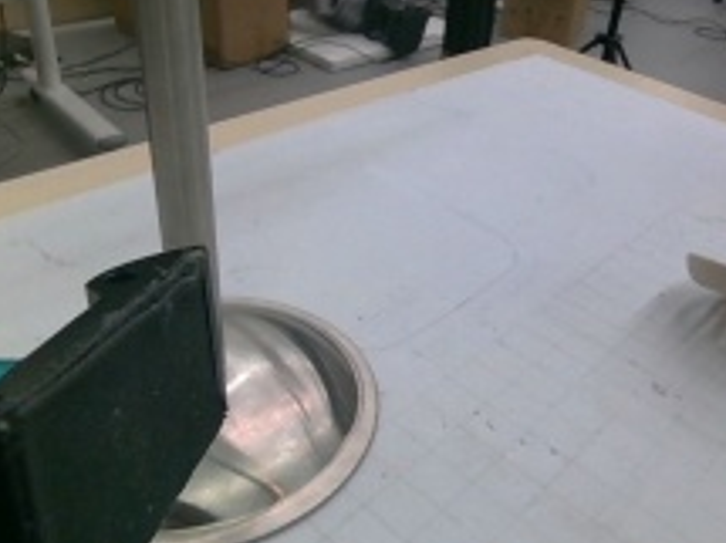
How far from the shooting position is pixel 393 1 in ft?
7.947

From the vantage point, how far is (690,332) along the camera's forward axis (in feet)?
1.279

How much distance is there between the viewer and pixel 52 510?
6.2 centimetres

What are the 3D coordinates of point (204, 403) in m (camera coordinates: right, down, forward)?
(-0.018, 0.015, 0.090)

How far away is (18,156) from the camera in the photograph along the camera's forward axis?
177.1 cm

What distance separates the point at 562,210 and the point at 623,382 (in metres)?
0.168

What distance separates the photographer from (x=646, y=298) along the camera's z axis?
1.357 feet

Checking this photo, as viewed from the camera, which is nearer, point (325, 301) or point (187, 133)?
point (187, 133)

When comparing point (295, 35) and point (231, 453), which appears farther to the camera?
point (295, 35)

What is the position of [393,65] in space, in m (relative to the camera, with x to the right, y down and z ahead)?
(0.104, -0.670, 2.372)

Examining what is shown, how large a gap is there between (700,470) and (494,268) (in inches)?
6.60

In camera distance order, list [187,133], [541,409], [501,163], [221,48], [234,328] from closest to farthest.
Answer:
[187,133] → [541,409] → [234,328] → [501,163] → [221,48]

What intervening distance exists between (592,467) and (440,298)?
0.131 m

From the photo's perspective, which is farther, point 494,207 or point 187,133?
point 494,207

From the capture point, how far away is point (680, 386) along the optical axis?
354 millimetres

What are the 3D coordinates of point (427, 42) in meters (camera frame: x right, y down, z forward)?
(0.227, -0.798, 2.515)

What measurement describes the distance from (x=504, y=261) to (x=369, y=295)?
0.293ft

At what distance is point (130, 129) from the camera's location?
1898 millimetres

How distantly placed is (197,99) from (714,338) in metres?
0.298

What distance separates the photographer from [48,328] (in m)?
0.376

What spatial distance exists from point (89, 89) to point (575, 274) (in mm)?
1916

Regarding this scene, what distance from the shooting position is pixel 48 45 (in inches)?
75.90

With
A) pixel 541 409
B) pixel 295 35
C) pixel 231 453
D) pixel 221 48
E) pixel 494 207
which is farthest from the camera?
pixel 295 35
